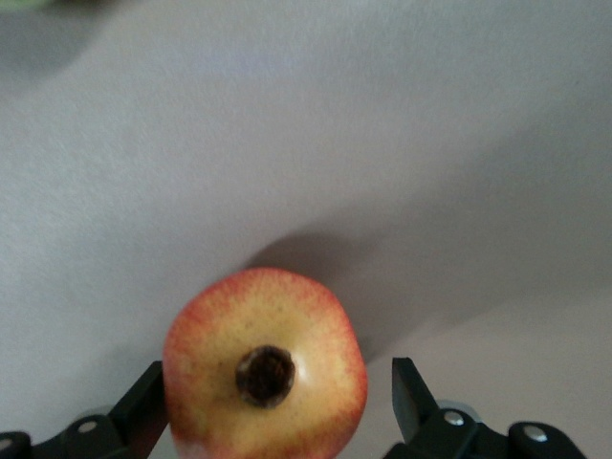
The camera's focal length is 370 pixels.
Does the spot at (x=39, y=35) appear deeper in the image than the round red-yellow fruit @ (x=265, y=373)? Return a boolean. true
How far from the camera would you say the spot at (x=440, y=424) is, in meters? 0.102 meters
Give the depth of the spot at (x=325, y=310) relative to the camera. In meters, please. 0.125 meters
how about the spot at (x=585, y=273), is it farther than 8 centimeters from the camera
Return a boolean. true
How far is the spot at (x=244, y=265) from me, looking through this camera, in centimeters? 16.6 centimeters
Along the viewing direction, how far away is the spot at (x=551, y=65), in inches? 5.7 inches
